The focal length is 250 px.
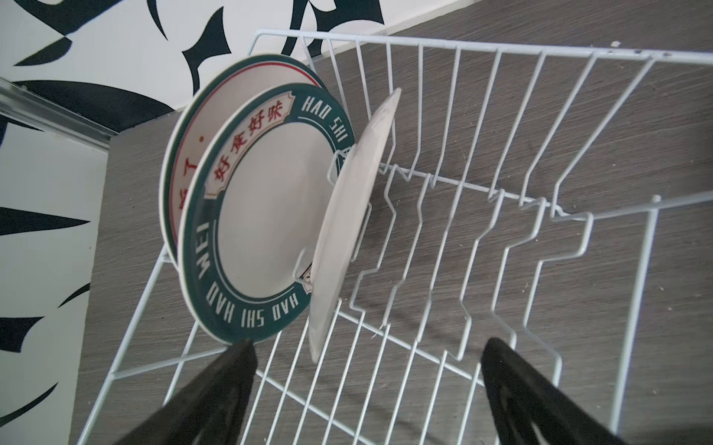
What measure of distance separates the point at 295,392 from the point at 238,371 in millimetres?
200

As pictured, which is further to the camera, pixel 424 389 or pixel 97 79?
pixel 97 79

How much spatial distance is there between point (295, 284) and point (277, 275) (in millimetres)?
26

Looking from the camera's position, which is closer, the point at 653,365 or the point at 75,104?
the point at 653,365

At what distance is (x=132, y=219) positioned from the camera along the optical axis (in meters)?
0.374

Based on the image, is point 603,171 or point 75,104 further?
point 75,104

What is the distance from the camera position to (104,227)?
38.7cm

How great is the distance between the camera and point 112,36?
0.326 metres

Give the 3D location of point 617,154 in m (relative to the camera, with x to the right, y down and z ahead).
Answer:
(0.231, -0.051, 0.227)

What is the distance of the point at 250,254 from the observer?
171mm

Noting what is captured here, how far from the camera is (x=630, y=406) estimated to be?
0.188 m

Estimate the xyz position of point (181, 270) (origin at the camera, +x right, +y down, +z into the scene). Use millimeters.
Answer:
(-87, 25, 118)

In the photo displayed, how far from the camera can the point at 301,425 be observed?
244mm

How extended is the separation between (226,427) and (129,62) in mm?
487

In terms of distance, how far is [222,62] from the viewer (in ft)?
1.238

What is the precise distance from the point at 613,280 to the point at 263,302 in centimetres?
28.5

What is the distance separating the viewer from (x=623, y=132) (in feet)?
0.751
